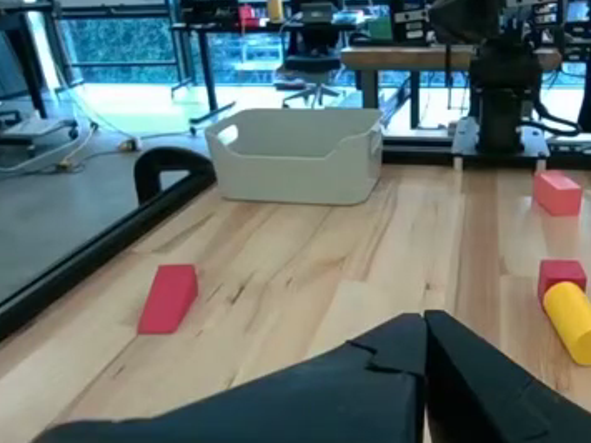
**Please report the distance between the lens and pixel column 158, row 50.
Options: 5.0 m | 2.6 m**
5.0 m

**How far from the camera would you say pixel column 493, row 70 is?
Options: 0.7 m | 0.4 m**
0.7 m

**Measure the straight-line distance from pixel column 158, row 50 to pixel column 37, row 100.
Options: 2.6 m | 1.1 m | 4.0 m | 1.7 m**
1.1 m

